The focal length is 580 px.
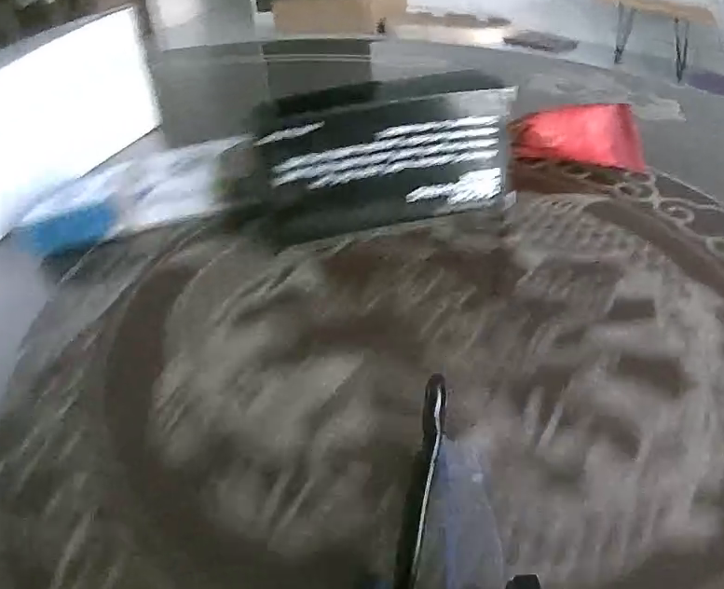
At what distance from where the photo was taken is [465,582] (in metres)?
0.114

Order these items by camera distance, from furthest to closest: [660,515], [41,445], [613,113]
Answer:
[613,113] > [41,445] > [660,515]

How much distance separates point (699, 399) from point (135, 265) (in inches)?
9.03

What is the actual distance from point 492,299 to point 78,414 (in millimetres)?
145

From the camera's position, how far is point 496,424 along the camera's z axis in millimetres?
148

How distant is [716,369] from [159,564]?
17.1 centimetres

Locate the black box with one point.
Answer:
[386, 164]

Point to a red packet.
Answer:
(580, 137)

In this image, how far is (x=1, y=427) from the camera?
0.187 m

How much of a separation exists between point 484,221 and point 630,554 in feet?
0.465

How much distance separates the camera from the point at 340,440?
15.2cm

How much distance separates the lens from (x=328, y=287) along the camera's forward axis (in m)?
0.205

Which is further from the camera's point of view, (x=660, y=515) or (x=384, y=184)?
(x=384, y=184)

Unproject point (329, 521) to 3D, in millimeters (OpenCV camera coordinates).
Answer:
(-9, 54, 134)

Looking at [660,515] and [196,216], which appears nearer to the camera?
[660,515]

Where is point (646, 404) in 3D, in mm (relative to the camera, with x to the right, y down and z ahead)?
(80, 28, 148)

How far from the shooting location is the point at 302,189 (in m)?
0.212

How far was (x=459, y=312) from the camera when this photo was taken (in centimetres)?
18.5

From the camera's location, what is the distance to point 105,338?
0.212 meters
